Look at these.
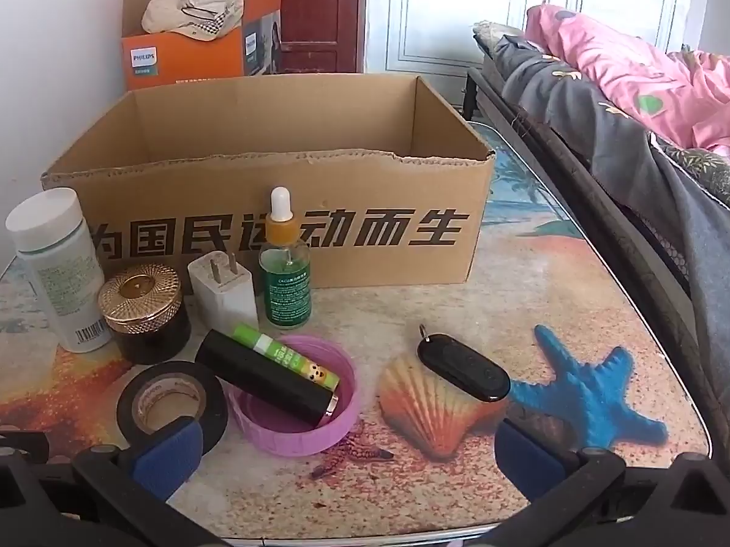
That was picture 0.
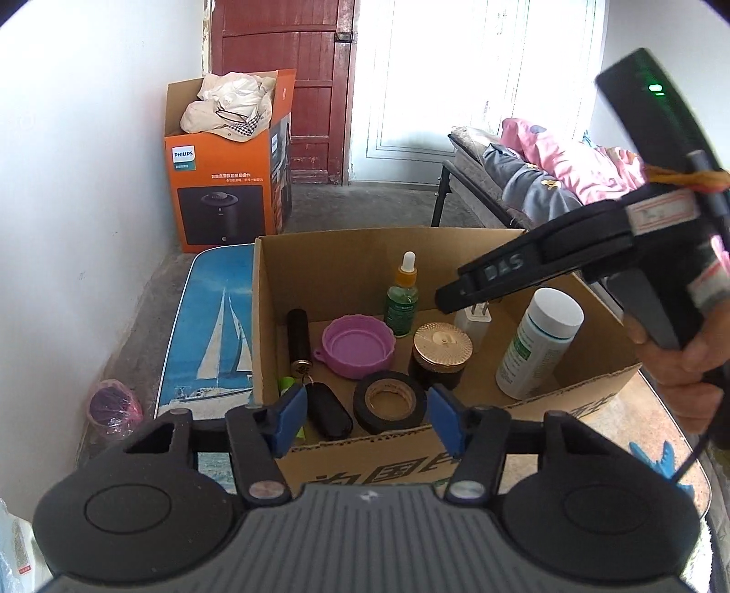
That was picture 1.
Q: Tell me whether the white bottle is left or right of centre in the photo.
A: right
